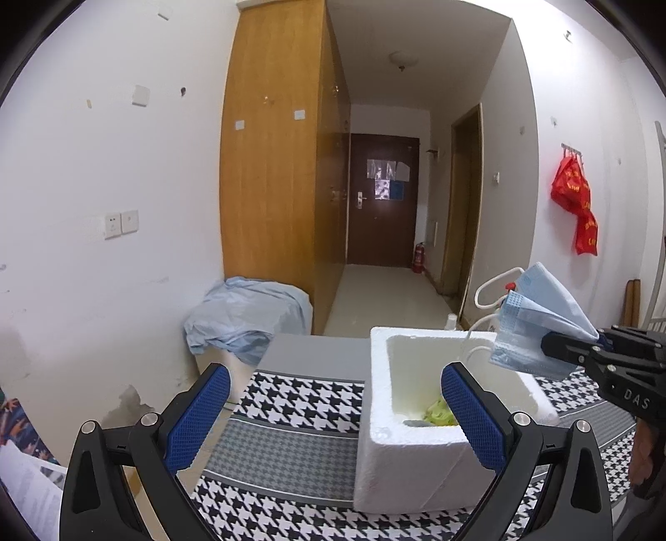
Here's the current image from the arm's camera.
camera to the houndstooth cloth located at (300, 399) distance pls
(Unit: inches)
Approx. 15.9 in
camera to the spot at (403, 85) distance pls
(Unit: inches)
Approx. 92.3 in
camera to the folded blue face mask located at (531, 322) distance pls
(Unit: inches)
Approx. 5.9 in
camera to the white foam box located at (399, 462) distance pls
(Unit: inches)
Approx. 6.3 in
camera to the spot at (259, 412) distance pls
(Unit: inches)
Approx. 14.5 in
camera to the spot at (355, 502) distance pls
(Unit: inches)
Approx. 8.2 in
